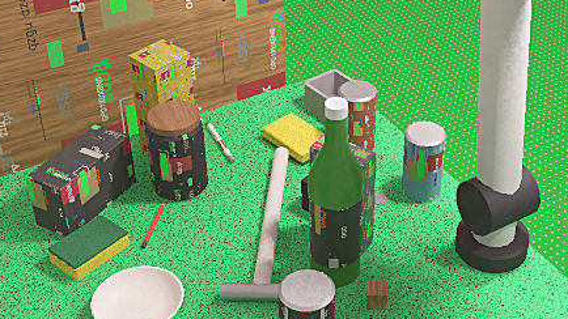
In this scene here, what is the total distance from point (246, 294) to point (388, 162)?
15.45 inches

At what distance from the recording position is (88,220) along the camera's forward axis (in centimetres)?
148.4

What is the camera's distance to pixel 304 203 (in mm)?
1485

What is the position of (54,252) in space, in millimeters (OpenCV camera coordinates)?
(-330, 134, 1396)

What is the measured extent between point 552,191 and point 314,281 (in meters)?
1.709

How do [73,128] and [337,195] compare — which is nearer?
[337,195]

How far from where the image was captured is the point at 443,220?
1461 millimetres

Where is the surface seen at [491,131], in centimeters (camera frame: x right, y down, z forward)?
(28.7, -3.8, 124.9)

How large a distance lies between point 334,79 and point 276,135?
19.3cm

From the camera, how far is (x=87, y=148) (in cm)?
147.9

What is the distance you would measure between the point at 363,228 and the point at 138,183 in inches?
16.07

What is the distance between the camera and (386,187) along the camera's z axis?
5.021 ft

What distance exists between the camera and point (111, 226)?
4.709 feet

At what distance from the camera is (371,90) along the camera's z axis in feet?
5.061

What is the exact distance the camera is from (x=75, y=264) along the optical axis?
1.374 meters

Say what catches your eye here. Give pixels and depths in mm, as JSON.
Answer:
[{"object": "hammer", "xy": [266, 243], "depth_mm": 1397}, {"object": "bowl", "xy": [138, 300], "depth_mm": 1349}, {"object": "jar", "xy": [177, 149], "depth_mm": 1452}, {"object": "bottle", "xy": [335, 201], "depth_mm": 1254}]
